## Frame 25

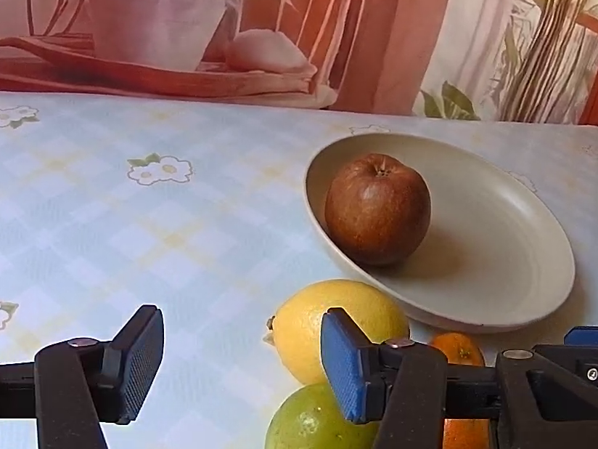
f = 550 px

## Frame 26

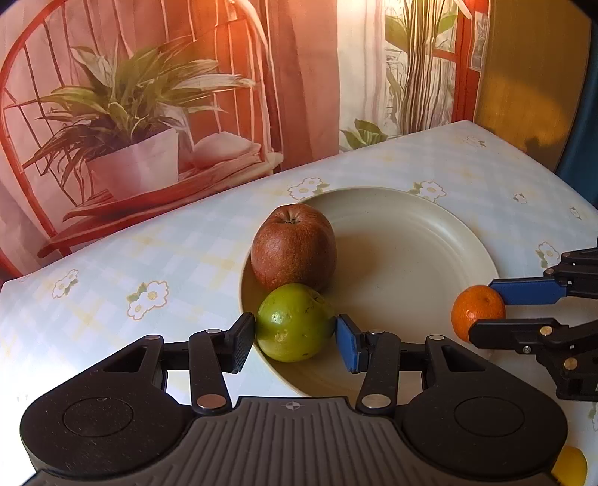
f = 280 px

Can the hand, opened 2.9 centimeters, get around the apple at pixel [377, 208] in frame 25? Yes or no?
No
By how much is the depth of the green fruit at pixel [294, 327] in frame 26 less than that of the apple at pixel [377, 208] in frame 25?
15.2 centimeters
